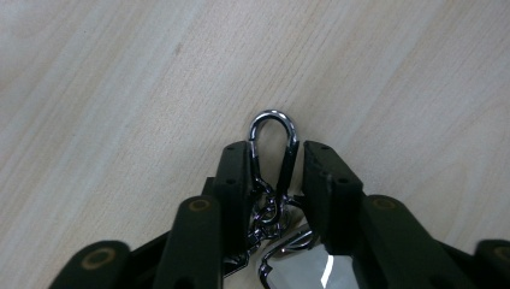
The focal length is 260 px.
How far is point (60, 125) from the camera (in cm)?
10.7
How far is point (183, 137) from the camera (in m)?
0.107
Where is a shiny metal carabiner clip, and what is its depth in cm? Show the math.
Position in the image: (277, 116)
Edge pixels: (271, 109), (279, 217)
Size in the image = sqrt((279 - 271)^2 + (217 - 109)^2) = 108 px
Physical size: about 4.1 cm
Depth = focal length * physical size / size in the image = 260 * 4.1 / 108 = 9.9 cm
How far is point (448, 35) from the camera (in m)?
0.104
